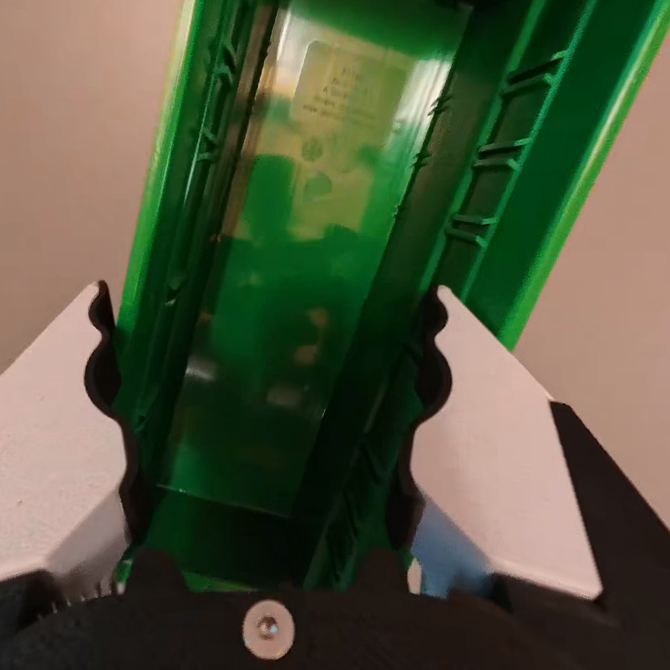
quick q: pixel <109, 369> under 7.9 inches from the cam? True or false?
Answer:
true
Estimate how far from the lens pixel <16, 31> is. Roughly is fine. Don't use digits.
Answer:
seven inches
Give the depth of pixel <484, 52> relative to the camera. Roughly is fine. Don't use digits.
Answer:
seven inches
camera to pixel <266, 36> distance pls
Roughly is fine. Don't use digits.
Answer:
seven inches
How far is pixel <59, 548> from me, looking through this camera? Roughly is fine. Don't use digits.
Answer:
two inches
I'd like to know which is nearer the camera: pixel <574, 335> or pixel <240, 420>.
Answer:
pixel <240, 420>
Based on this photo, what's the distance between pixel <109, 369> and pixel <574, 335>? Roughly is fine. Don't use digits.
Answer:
ten inches
